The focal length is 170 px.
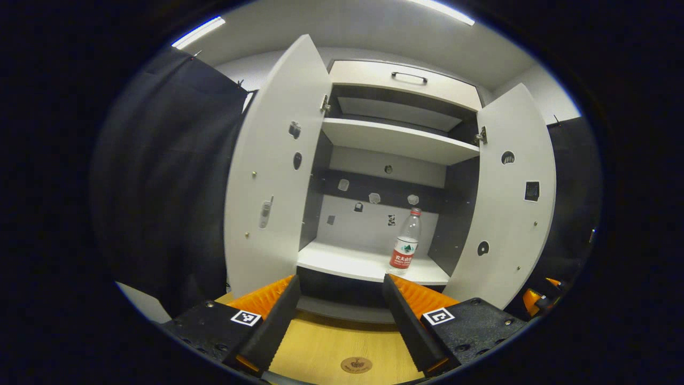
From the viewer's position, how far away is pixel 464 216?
0.409 metres

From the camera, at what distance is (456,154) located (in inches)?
17.58

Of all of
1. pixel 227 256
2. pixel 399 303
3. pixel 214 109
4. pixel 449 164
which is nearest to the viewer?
pixel 399 303

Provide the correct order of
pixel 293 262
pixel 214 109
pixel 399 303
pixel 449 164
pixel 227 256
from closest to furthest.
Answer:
pixel 399 303
pixel 227 256
pixel 293 262
pixel 449 164
pixel 214 109

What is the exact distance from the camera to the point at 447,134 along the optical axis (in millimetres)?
592

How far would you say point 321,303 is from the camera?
1.450 ft

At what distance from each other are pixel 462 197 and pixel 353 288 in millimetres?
534

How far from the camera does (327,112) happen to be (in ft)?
1.405

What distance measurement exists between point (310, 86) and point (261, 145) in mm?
208

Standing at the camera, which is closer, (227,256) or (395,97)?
(227,256)

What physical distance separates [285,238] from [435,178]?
24.15 inches

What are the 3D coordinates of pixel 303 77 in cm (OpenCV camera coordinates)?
(-7.3, -25.8, 25.2)

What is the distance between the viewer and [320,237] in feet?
2.224

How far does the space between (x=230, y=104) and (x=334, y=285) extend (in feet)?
4.430

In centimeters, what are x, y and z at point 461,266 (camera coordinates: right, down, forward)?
(31.2, 21.0, 32.2)

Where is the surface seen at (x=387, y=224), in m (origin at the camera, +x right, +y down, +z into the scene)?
(0.183, 0.131, 0.647)

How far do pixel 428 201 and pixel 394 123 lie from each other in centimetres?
39.4

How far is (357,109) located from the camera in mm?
597

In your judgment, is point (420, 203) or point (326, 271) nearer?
point (326, 271)

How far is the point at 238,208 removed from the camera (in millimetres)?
183

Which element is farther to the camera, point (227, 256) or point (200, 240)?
point (200, 240)

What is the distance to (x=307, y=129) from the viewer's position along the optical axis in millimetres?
339

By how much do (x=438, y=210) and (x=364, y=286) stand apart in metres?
0.458
